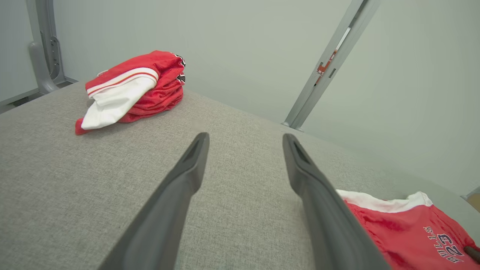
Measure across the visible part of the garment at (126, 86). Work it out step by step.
Actual span ≈ 9.0 cm
Edge pixels: (119, 64), (137, 119)
Span in the image = √((137 - 119)² + (119 - 64)²) = 58 px
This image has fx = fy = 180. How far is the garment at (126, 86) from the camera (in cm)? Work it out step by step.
Depth = focal length · actual span / span in the image = 180 · 9.0 / 58 = 27.9 cm
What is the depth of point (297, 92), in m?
0.693
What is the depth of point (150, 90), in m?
0.281
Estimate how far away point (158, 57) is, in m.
0.310
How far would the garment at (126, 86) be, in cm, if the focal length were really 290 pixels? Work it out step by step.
Depth = focal length · actual span / span in the image = 290 · 9.0 / 58 = 45.0 cm
